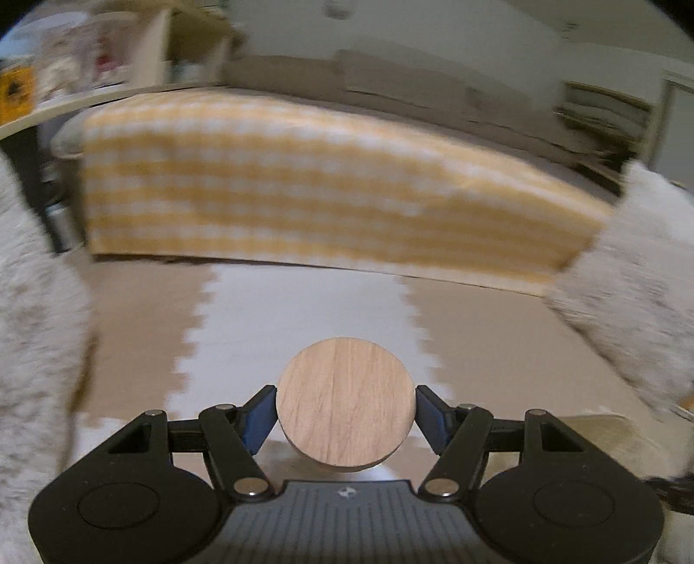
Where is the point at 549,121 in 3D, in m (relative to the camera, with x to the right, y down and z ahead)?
(1.257, -1.202, 1.429)

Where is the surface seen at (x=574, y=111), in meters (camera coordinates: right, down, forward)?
(1.429, -1.281, 1.323)

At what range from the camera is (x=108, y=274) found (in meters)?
0.391

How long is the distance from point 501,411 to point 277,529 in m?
0.351

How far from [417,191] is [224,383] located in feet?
1.091

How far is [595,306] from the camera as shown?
1.462ft

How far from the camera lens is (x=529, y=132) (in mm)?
1334

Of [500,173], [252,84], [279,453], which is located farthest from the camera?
[252,84]

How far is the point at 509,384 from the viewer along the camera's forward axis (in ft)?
1.204

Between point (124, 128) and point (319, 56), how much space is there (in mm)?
1515

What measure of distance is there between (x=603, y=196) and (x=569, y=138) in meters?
0.457

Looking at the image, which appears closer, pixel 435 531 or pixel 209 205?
pixel 435 531

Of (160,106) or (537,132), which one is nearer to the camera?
(160,106)

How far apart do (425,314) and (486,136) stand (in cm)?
138.5

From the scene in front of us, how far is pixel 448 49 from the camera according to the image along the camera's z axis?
1291 mm

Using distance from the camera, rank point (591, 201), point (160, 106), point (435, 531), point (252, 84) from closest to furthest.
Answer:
1. point (435, 531)
2. point (160, 106)
3. point (591, 201)
4. point (252, 84)

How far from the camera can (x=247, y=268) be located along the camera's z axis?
457mm

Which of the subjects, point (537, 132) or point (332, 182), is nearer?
point (332, 182)

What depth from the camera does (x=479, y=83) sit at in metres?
1.430

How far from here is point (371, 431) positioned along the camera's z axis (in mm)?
127

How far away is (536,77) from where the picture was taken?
1357 millimetres

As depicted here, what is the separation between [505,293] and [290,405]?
526 mm

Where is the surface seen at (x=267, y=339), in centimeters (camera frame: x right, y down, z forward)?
(-8.9, 2.7, 36.0)
